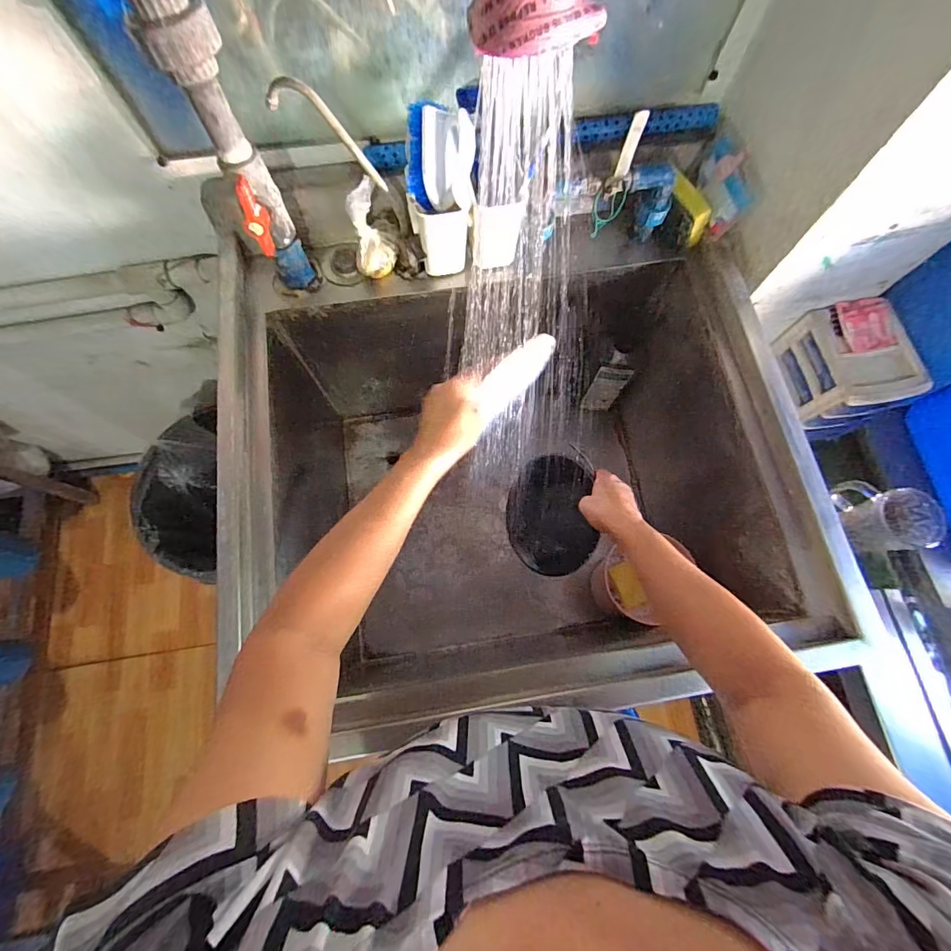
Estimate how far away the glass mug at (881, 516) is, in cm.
69.3
